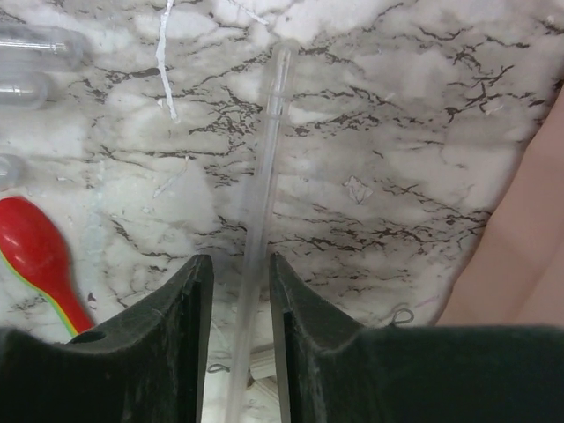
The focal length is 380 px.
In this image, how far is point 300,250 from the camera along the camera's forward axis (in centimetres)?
15.4

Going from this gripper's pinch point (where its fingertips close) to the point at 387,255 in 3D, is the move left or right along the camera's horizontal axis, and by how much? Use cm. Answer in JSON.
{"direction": "right", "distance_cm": 6.0}

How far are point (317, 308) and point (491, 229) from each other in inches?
3.83

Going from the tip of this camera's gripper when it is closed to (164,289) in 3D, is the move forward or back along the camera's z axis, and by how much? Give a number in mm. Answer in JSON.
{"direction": "back", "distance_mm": 45}

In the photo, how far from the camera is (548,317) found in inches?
4.59

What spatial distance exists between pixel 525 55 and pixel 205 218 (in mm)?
126

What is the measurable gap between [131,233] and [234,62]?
7.3 cm

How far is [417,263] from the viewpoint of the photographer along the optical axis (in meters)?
0.165

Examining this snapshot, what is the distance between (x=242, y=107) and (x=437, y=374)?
0.366ft

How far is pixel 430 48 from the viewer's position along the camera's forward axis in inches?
5.15

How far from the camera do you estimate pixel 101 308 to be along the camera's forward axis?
152mm

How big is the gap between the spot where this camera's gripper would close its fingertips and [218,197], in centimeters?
2.7

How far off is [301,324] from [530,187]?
4.16 inches

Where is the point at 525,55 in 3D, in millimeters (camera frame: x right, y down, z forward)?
(83, -53, 137)

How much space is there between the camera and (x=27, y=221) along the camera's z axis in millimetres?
127

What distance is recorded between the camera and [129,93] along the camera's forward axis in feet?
0.400

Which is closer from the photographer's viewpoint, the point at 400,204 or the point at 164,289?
the point at 164,289

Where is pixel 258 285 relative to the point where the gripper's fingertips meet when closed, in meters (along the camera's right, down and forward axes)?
(0.007, 0.011, 0.010)

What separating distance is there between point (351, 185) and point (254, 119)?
1.75 inches

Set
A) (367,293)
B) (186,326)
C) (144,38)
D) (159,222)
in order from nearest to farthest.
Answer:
(186,326)
(144,38)
(159,222)
(367,293)

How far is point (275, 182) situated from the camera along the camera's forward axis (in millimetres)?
142

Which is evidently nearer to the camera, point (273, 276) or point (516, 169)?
point (273, 276)

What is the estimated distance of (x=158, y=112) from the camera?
0.126 metres

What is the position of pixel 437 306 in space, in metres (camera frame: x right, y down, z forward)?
(0.069, 0.042, 0.176)

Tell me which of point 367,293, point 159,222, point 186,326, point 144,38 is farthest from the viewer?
point 367,293

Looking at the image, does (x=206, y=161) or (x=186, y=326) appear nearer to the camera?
(x=186, y=326)

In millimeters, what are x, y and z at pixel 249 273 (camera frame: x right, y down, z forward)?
(-13, 25, 155)
